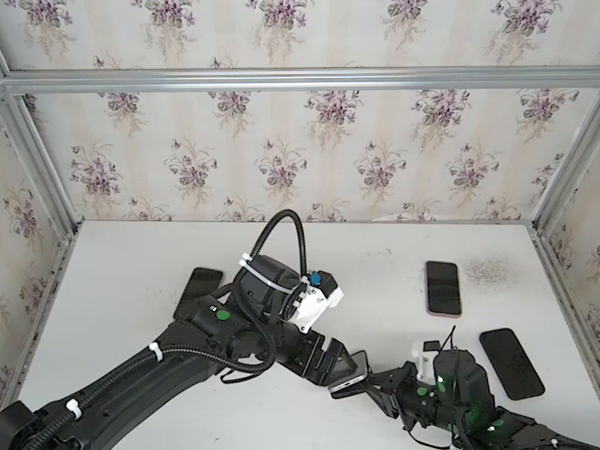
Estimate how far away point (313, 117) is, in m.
1.103
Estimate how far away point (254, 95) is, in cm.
106.7
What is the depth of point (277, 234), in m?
0.646
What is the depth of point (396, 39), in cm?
97.8
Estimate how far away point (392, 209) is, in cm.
126.3
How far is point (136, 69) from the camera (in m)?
1.018
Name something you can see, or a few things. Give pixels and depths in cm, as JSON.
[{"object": "dark phone at right", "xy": [440, 277], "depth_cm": 113.7}]
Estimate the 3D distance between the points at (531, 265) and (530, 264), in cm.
0.5
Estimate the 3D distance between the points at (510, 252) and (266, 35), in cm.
74.3
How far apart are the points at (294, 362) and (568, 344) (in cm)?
65.6
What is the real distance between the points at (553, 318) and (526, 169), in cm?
36.3
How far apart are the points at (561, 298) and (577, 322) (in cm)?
6.2
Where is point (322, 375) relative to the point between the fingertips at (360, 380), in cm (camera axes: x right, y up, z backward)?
-7.5, 4.4, 17.2
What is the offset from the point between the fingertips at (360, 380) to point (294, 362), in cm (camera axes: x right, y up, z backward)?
-11.3, 5.7, 15.4
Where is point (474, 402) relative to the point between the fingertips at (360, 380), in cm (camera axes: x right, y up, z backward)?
12.7, 1.0, 18.5
